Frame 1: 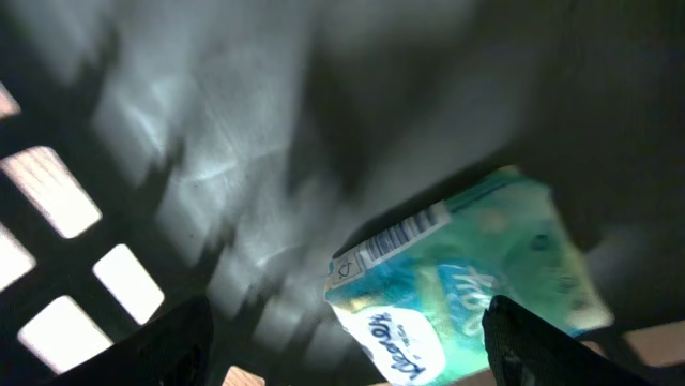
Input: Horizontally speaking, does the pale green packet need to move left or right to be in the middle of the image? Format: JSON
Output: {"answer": "left"}
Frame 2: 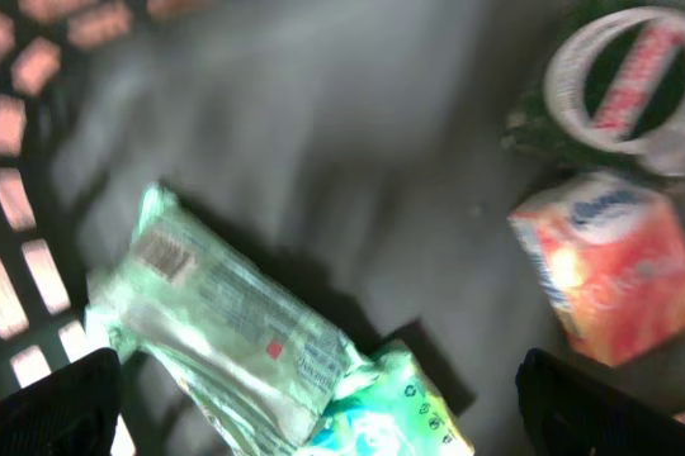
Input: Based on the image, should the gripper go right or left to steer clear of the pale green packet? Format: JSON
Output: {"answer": "right"}
